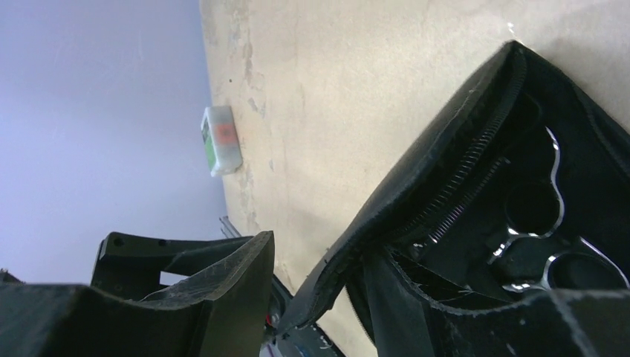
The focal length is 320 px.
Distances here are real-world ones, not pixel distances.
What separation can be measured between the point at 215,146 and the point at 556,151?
1.619 ft

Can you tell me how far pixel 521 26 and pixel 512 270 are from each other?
10.5 centimetres

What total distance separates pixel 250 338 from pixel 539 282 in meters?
0.120

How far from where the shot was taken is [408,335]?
7.0 centimetres

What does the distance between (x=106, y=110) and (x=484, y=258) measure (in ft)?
2.342

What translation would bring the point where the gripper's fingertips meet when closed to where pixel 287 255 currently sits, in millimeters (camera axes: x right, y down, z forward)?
(-43, 71, 286)

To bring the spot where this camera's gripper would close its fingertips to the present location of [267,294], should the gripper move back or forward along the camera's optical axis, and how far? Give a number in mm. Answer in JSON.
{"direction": "back", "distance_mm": 26}

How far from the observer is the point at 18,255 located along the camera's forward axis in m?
0.607

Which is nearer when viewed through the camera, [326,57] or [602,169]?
[602,169]

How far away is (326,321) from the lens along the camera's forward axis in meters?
0.361

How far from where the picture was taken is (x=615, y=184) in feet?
0.358

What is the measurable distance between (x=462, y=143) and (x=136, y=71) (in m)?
0.705

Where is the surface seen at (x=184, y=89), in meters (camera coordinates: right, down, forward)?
(-0.293, -0.200, 0.688)

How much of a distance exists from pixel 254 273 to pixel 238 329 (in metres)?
0.021

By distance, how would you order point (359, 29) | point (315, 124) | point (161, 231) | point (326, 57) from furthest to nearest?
point (161, 231)
point (315, 124)
point (326, 57)
point (359, 29)

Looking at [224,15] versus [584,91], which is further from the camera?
[224,15]

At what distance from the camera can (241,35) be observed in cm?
44.5

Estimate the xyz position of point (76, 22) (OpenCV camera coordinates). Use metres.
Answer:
(-0.448, -0.293, 0.582)

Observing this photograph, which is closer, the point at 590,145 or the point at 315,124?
the point at 590,145

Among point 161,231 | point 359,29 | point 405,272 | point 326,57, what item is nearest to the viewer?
point 405,272

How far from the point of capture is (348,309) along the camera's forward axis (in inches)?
12.19

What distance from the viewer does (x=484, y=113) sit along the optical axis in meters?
0.117

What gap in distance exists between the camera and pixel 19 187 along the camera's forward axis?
58.9 centimetres

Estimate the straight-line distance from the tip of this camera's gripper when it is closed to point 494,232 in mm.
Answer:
83

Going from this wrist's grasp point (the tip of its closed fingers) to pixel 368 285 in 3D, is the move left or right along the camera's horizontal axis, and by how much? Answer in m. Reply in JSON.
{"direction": "right", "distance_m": 0.020}

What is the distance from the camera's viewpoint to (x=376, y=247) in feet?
0.382

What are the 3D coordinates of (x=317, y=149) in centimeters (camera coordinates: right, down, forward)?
(-0.3, -3.2, 30.7)
